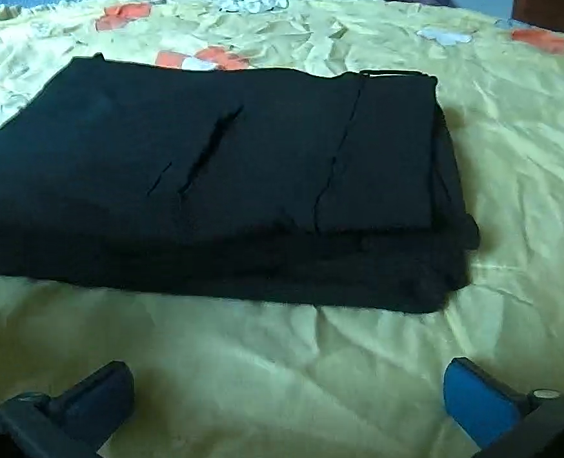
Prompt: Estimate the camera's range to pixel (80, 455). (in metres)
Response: about 0.067 m

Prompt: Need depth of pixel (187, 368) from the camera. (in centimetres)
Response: about 15.3 cm

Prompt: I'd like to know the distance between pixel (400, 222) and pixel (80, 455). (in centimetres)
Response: about 13.3 cm

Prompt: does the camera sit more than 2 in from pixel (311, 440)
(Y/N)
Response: Y

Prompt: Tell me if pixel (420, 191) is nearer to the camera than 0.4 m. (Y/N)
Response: Y

